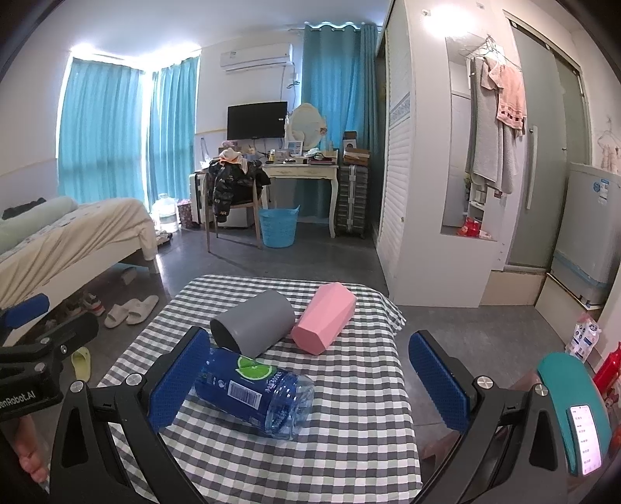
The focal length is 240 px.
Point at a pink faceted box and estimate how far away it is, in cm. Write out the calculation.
Location: (330, 308)
Opposite edges: (307, 307), (342, 329)
Size in the image = sqrt((342 - 307)**2 + (329 - 307)**2) = 41 px
Actual size ~ 5.6 cm
Depth = focal length * actual size / size in the image = 240 * 5.6 / 41 = 32.8 cm
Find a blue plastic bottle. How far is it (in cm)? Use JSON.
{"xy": [270, 397], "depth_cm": 17.5}
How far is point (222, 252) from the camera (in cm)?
191.9
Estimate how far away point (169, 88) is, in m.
2.342
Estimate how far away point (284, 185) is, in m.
2.546
